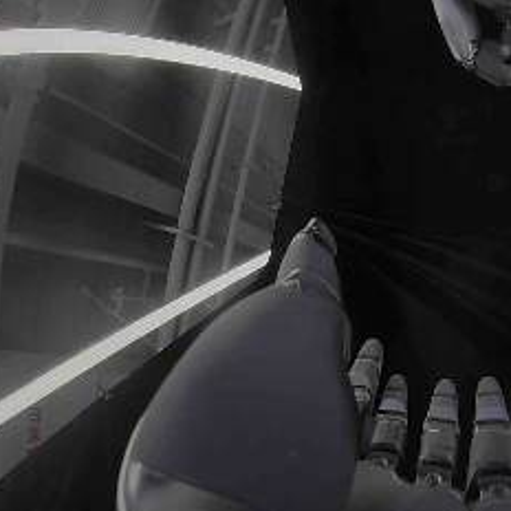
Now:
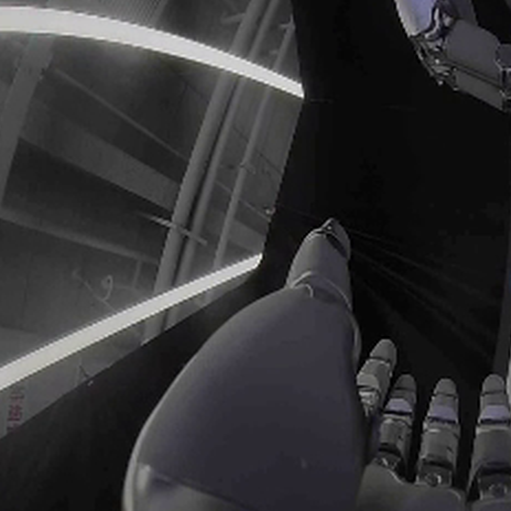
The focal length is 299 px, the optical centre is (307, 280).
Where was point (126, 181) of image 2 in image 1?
[129, 193]
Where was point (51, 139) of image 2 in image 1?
[52, 159]
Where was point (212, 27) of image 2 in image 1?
[204, 29]
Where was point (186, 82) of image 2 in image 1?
[182, 87]
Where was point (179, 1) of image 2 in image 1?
[169, 7]
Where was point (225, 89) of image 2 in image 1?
[222, 89]
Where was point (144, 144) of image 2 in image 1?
[144, 153]
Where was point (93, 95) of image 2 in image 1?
[90, 111]
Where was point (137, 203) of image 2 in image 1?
[142, 213]
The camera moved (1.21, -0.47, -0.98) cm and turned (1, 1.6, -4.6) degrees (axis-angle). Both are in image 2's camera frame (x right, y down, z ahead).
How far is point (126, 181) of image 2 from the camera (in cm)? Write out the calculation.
Same point in image 1: (129, 193)
Lens distortion: too large to triangulate
Estimated depth: about 186.7 cm
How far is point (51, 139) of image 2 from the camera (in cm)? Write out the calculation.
Same point in image 1: (52, 159)
Lens distortion: too large to triangulate
Estimated depth: about 133.8 cm
